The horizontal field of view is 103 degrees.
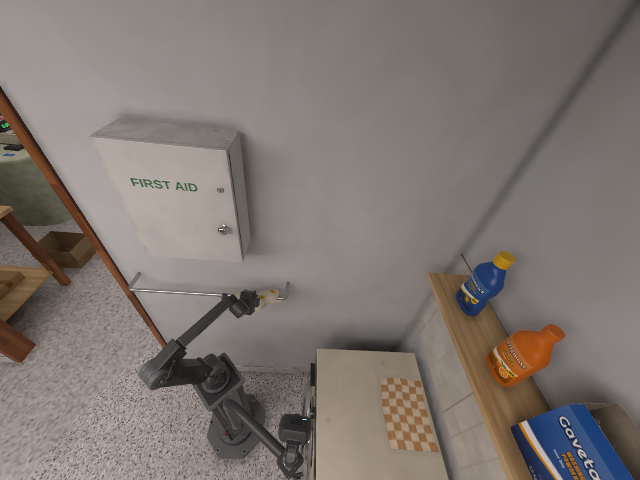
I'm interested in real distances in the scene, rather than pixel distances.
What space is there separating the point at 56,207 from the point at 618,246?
4.528 meters

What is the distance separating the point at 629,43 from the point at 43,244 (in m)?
4.122

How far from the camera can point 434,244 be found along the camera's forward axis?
115.0 centimetres

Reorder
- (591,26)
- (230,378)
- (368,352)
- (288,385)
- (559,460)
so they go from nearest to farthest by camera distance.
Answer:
1. (559,460)
2. (591,26)
3. (230,378)
4. (368,352)
5. (288,385)

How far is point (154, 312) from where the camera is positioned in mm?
1525

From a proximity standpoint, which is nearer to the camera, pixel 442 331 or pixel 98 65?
pixel 98 65

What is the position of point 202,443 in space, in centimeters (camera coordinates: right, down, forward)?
(-80.2, 139.0, 174.6)

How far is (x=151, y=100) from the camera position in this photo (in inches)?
29.54

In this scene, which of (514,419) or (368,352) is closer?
(514,419)

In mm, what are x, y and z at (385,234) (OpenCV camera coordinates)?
(284, -24, 1109)

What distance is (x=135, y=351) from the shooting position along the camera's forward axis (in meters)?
2.130

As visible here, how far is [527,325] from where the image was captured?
828mm

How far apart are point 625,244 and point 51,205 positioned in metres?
4.521

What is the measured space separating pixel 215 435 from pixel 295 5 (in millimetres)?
2308

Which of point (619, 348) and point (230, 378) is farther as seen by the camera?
point (230, 378)

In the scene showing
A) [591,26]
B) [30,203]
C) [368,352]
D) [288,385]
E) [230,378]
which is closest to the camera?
[591,26]

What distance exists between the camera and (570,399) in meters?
0.685

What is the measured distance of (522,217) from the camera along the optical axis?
34.56 inches

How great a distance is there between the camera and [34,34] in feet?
2.124

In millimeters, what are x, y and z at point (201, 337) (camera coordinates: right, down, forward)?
(-806, 663, 1738)

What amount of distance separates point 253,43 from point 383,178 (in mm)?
559

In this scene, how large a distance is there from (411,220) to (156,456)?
217.3 cm

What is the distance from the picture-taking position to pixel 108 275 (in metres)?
2.638
